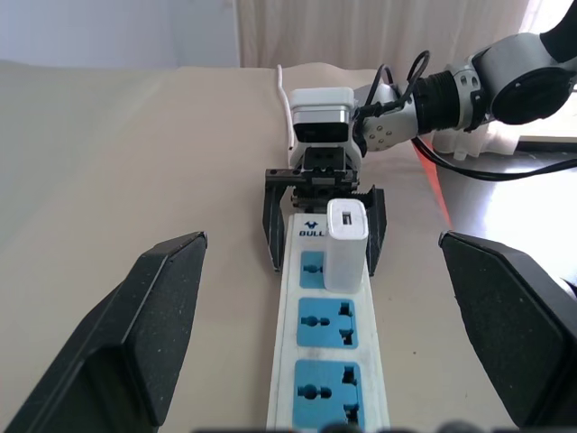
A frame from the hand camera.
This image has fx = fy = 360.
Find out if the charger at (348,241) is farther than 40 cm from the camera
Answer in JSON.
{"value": false}
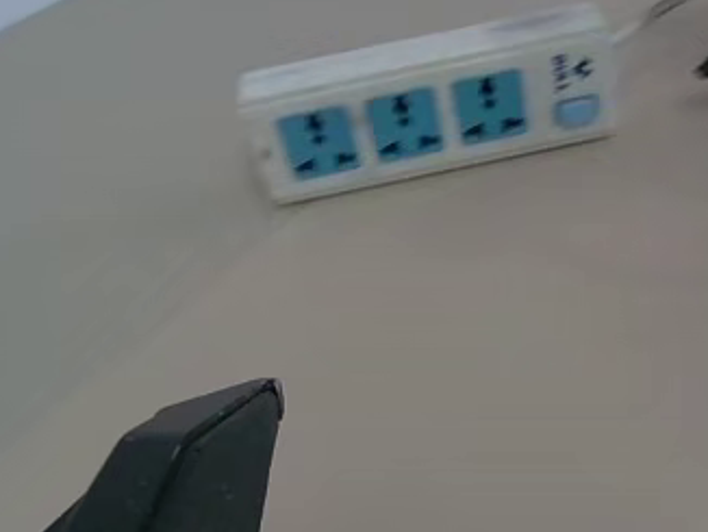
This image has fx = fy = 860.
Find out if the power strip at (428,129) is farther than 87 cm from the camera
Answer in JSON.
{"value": false}
